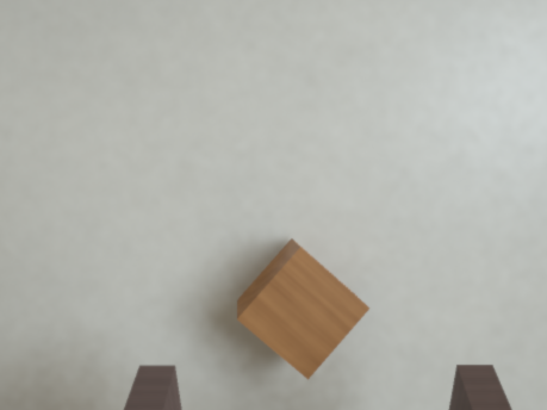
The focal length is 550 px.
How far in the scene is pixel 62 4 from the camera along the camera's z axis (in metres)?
0.16

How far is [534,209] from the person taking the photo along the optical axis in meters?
0.17

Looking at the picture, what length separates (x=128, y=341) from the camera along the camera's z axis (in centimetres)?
16.5

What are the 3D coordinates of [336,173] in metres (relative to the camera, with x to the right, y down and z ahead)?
(0.020, -0.010, 0.167)

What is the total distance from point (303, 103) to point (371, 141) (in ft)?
0.08

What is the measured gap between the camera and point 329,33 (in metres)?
0.17

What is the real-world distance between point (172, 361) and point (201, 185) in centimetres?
5.4

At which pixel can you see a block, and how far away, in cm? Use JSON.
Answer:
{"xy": [299, 309], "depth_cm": 14.2}

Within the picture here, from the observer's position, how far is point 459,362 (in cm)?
17.1

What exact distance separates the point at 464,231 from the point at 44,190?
12.8cm

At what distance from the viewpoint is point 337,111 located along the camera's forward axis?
0.17 m

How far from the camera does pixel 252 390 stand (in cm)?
16.8

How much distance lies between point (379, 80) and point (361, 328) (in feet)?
0.25

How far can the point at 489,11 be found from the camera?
0.17 meters

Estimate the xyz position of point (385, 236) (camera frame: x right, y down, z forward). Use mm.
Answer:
(35, 10, 169)
